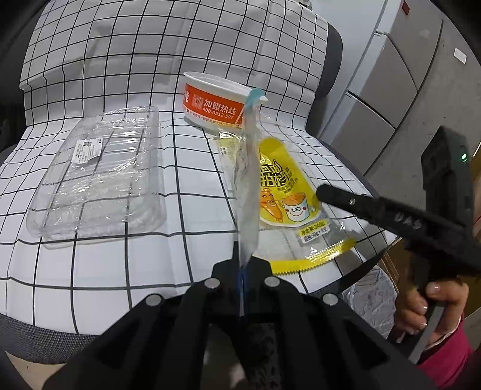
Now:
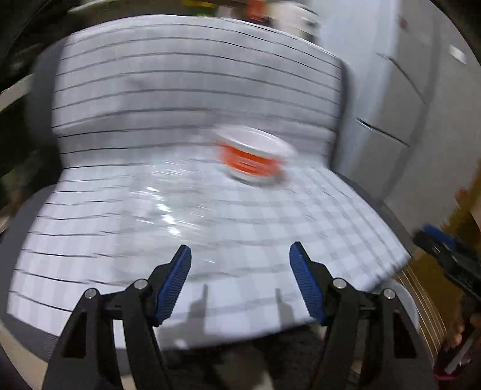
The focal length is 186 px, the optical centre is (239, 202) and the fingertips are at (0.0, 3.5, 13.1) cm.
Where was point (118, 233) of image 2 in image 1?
[46, 184]
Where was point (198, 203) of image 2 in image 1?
[149, 149]
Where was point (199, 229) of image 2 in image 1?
[141, 178]
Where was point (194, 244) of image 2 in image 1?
[132, 194]
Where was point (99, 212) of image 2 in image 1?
[41, 166]
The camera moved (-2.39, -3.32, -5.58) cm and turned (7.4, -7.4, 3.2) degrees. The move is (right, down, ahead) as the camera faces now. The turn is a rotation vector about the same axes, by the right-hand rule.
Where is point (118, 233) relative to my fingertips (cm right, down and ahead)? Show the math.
Same point in image 1: (46, 184)
Lens distortion: too large to triangulate
Depth ≈ 21.1 cm
Right of the camera ≈ -16.5 cm
Down from the camera ≈ 4.4 cm
Offset = (right, down, depth) − fingertips = (-16.5, 4.4, 21.1) − (0.0, 3.5, 13.1) = (-16.5, 0.9, 8.0) cm
If I closed now, would that point be between the fingertips? no
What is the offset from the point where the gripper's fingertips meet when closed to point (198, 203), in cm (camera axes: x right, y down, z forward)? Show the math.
Same point in image 1: (149, 149)
Lens distortion: too large to triangulate
Depth ≈ 27.6 cm
Right of the camera ≈ -6.3 cm
Down from the camera ≈ 0.2 cm
Offset = (right, down, depth) − fingertips = (-6.3, 0.2, 27.6) − (0.0, 3.5, 13.1) = (-6.3, -3.3, 14.5) cm
If I closed now, would that point be between the fingertips? no
